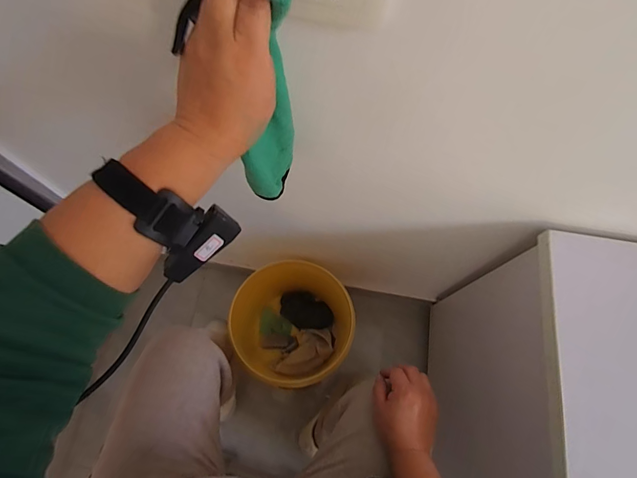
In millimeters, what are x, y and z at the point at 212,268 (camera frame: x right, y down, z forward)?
(-289, 81, 980)

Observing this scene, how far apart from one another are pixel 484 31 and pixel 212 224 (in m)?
0.572

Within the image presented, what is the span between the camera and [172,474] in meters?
0.459

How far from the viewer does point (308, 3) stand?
0.265 metres

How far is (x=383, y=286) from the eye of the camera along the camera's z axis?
97.7cm

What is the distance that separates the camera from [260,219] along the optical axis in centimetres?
91.5

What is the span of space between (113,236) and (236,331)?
0.568 meters

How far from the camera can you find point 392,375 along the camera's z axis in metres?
0.515

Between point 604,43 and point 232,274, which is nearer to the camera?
point 604,43

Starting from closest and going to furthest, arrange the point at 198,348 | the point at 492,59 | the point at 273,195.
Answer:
the point at 273,195
the point at 198,348
the point at 492,59

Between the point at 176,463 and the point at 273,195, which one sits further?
the point at 176,463

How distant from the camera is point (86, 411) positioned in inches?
34.83

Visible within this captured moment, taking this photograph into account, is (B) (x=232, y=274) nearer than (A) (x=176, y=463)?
No

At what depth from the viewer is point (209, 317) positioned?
38.62 inches

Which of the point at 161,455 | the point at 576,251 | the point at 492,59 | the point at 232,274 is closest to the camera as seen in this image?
the point at 161,455

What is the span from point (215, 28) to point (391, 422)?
1.568ft

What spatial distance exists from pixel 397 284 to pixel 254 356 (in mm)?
417

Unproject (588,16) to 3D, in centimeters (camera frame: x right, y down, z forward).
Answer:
(38.1, -31.4, 50.9)

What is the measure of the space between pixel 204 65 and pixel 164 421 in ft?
1.479

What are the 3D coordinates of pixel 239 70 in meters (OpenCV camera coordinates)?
(-0.054, -0.115, 0.246)

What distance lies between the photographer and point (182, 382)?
20.16 inches

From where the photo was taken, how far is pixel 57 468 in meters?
0.819

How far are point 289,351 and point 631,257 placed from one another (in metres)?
0.744
